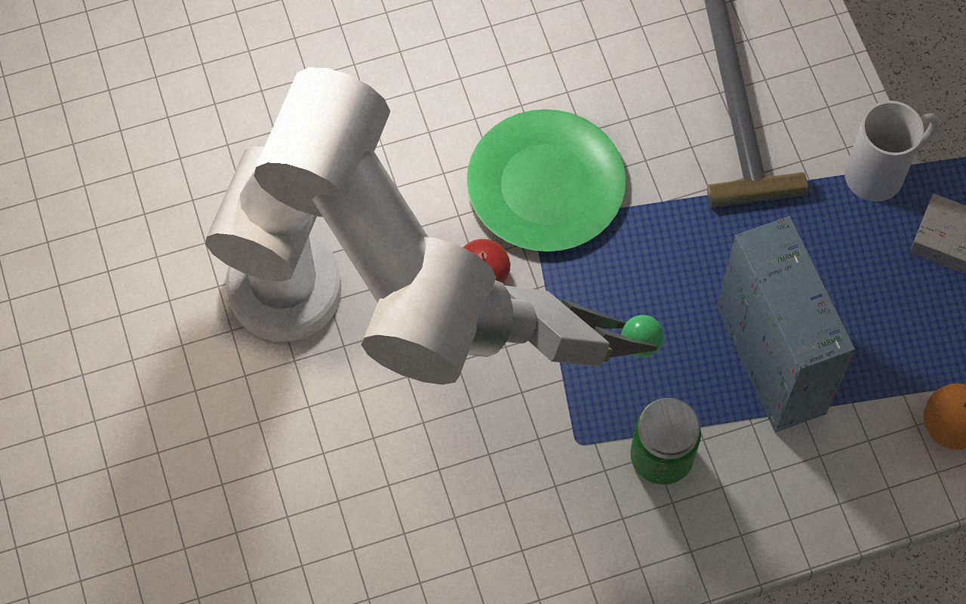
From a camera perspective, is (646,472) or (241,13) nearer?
(646,472)

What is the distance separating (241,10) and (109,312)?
41.1 centimetres

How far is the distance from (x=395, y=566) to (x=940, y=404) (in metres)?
0.601

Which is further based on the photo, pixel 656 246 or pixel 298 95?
pixel 656 246

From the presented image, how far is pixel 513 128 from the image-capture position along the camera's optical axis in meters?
2.279

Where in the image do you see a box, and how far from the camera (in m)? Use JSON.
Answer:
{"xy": [783, 324], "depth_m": 1.994}

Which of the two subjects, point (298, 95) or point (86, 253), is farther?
point (86, 253)

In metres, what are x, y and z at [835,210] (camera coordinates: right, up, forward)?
(0.401, 0.104, 2.252)

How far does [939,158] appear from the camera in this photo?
9.716ft

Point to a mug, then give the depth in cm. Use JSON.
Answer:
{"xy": [890, 135], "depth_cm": 223.9}

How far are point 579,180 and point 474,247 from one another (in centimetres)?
16.7

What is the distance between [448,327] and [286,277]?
29.5cm

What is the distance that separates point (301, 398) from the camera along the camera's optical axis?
7.098ft

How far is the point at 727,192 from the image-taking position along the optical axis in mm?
2232

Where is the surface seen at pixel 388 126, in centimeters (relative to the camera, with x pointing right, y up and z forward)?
(-11.0, 20.3, 229.7)

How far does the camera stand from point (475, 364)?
7.149ft

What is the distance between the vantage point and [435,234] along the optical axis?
7.354ft

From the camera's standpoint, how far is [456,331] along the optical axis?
1799 millimetres

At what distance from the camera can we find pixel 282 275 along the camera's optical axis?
2.027 m
